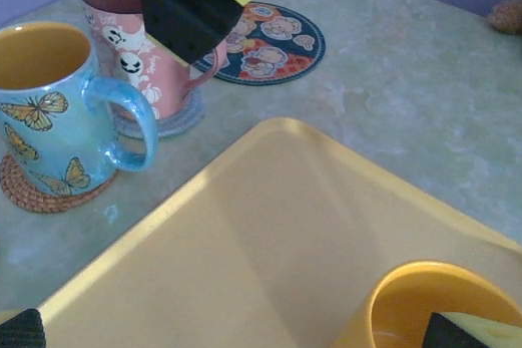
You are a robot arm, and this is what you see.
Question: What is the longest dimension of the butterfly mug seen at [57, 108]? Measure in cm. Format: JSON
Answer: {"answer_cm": 13.3}

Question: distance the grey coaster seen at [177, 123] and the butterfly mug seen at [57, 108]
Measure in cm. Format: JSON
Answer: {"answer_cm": 14.7}

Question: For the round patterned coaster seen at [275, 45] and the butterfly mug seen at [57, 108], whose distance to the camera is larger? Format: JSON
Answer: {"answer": "round patterned coaster"}

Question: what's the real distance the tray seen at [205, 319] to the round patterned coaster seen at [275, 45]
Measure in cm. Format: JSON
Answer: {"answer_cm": 34.8}

